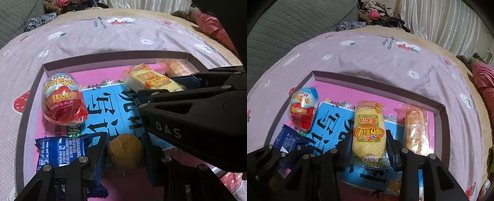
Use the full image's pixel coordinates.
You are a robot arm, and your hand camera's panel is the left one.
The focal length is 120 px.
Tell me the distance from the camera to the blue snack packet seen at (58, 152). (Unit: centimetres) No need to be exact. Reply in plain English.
I'd estimate 9cm.

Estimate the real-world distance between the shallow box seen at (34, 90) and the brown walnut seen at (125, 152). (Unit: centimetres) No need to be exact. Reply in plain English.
About 15cm apart.

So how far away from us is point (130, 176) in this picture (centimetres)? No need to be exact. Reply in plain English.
Roughly 10cm from the viewpoint.

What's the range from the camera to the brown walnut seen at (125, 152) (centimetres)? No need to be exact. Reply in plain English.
About 9cm.

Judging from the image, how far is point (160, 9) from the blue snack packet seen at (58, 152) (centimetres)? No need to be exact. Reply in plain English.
Around 283cm.

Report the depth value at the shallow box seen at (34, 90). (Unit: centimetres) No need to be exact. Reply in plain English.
Around 15cm.

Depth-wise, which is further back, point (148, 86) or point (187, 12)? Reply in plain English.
The farther one is point (187, 12).

